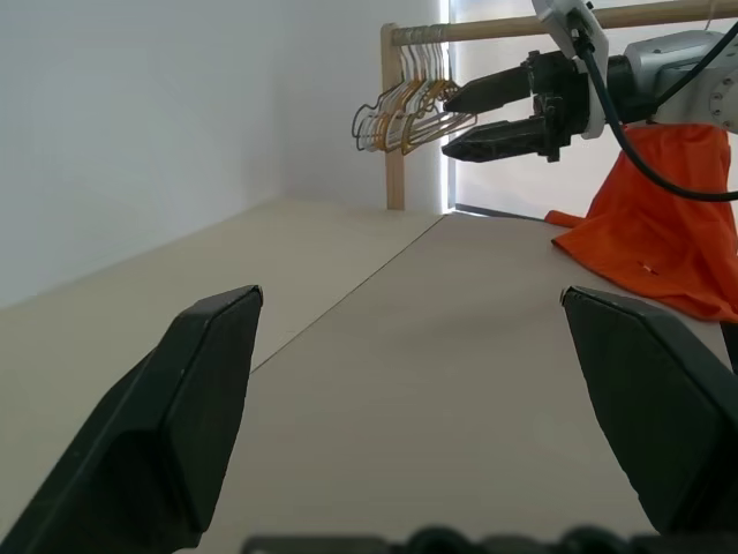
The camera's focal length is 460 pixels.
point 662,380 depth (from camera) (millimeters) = 70
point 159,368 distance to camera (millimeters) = 66
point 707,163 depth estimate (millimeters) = 582
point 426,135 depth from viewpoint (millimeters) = 739
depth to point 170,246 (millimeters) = 736
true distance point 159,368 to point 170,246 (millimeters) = 734
